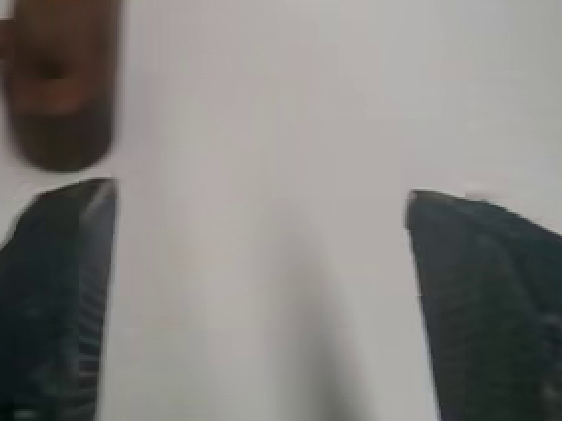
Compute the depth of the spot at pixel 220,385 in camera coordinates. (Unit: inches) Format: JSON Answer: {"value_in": 6}
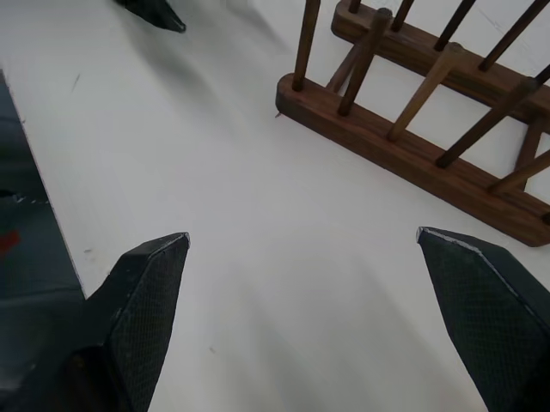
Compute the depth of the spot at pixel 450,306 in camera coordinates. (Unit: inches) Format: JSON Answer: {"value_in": 3}
